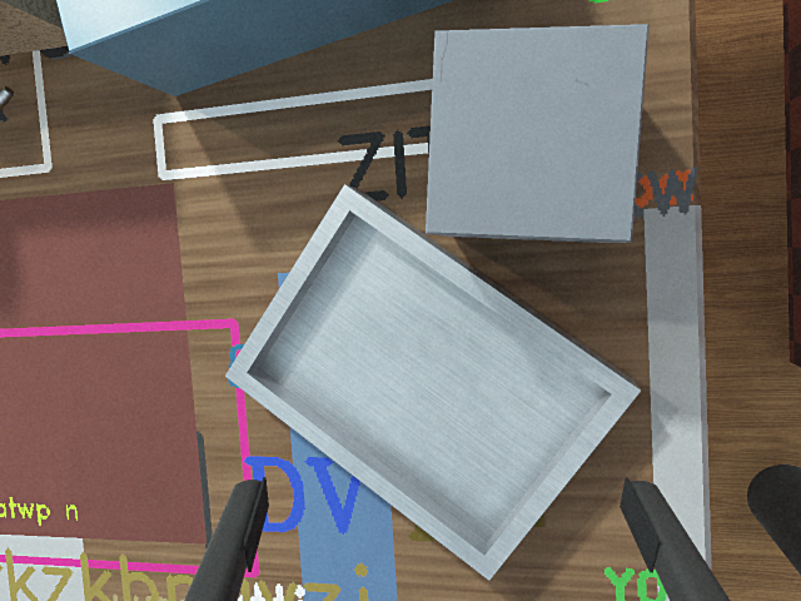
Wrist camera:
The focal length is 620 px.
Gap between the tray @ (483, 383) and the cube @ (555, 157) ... 4 mm
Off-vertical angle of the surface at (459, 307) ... 90 deg
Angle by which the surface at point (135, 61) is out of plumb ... 0 deg
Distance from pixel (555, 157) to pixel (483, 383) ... 69 mm
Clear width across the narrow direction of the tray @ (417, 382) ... 56 mm
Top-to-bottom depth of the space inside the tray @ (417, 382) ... 8 mm
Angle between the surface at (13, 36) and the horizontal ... 90 deg
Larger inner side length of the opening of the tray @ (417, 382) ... 83 mm
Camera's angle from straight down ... 14 deg
